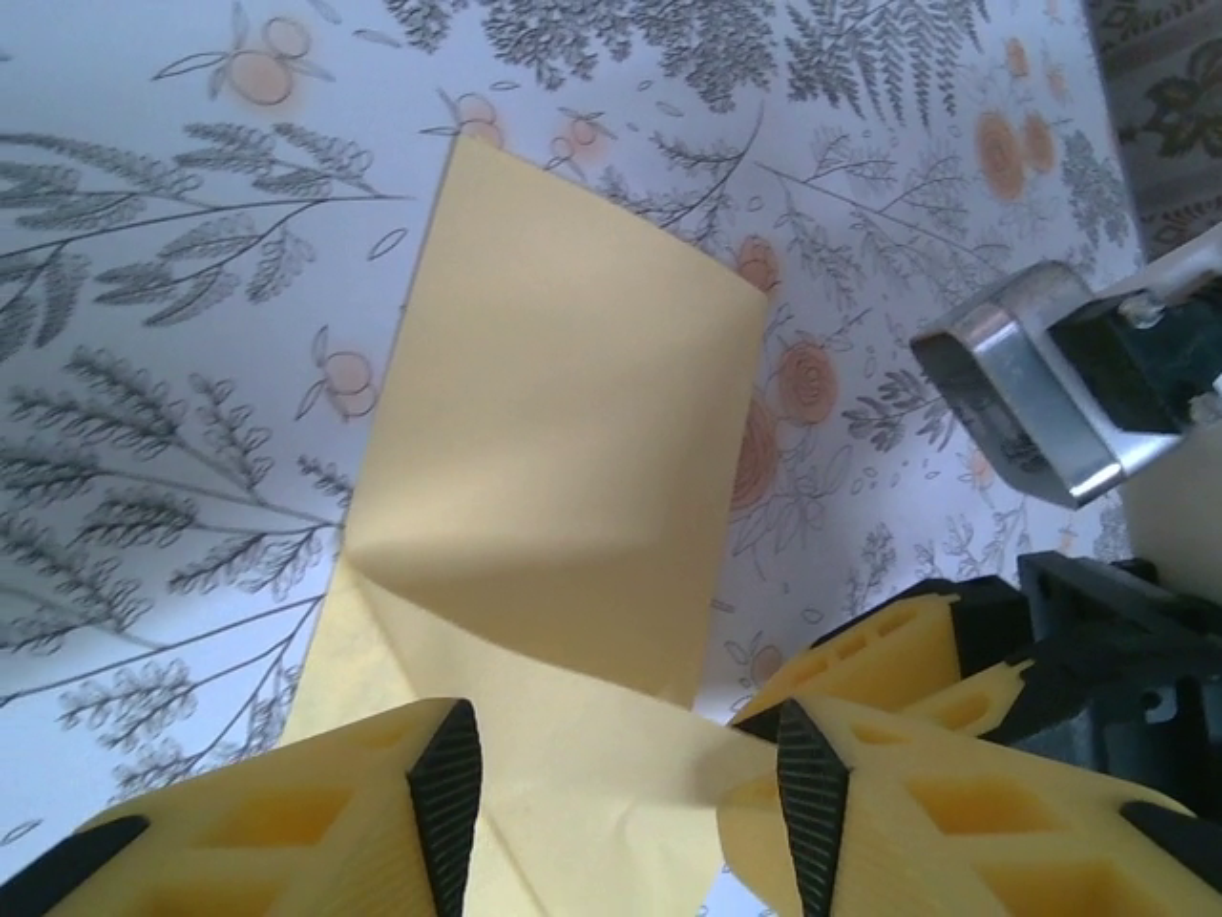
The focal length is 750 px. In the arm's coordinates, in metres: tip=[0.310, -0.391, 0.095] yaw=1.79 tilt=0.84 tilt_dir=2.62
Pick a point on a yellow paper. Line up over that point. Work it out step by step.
Yellow paper: at (531, 549)
Spot straight below the gripper: (409, 665)
Error right in the image: about 0.028 m
Error up in the image: about 0.024 m
Image right, in the arm's axes = (cos(yaw), sin(yaw)) = (cos(1.79), sin(1.79)) = (-0.217, 0.976)
Image up, in the arm's axes = (-sin(yaw), cos(yaw)) = (-0.976, -0.217)
Move = error right * image right + error up * image up = 0.028 * (-0.217, 0.976) + 0.024 * (-0.976, -0.217) = (-0.029, 0.022) m
New position = tip + move = (0.310, -0.391) + (-0.029, 0.022) = (0.281, -0.369) m
Distance to move = sqrt((-0.029)^2 + 0.022^2) = 0.036 m
Lined up already (within 0.02 m)? 0.036 >= 0.02, so no
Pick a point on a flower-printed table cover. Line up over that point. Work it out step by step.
Flower-printed table cover: at (222, 167)
Spot straight below the gripper: (409, 665)
Error right in the image: about -0.041 m
Error up in the image: about 0.096 m
Image right, in the arm's axes = (cos(yaw), sin(yaw)) = (cos(1.79), sin(1.79)) = (-0.217, 0.976)
Image up, in the arm's axes = (-sin(yaw), cos(yaw)) = (-0.976, -0.217)
Move = error right * image right + error up * image up = -0.041 * (-0.217, 0.976) + 0.096 * (-0.976, -0.217) = (-0.085, -0.061) m
New position = tip + move = (0.310, -0.391) + (-0.085, -0.061) = (0.225, -0.452) m
Distance to move = sqrt((-0.085)^2 + (-0.061)^2) = 0.105 m
Lined up already (within 0.02 m)? 0.105 >= 0.02, so no
